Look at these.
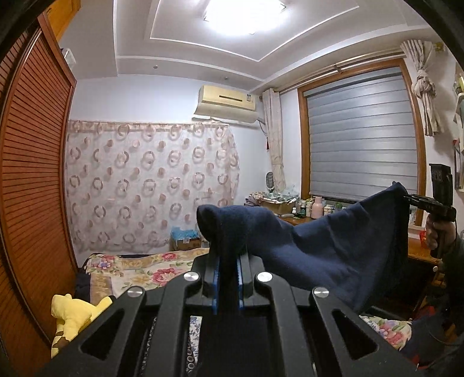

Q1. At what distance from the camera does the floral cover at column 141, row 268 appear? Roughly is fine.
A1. About 1.2 meters

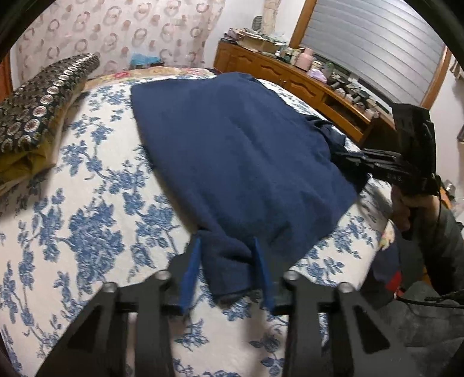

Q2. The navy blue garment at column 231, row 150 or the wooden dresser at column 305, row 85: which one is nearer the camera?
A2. The navy blue garment

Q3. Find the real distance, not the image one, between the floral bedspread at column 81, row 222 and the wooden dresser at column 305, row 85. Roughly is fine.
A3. About 1.5 meters

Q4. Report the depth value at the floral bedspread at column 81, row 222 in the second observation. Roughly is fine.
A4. About 0.1 meters

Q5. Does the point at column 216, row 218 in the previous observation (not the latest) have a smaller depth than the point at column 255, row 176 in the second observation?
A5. Yes

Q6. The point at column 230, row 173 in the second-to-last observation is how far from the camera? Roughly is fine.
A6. About 2.5 meters

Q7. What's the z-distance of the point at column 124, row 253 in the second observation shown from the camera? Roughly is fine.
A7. About 0.1 meters

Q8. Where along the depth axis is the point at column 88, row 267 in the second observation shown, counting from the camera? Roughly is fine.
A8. About 0.1 meters

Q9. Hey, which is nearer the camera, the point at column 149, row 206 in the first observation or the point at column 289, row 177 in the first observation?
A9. The point at column 149, row 206 in the first observation

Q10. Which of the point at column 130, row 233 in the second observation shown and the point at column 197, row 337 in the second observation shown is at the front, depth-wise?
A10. The point at column 197, row 337 in the second observation shown

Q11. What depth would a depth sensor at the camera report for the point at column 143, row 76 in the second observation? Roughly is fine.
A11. About 1.0 meters

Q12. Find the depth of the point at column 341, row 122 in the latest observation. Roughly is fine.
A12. About 1.1 meters

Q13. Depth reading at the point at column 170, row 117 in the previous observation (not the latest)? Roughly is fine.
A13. About 2.1 meters

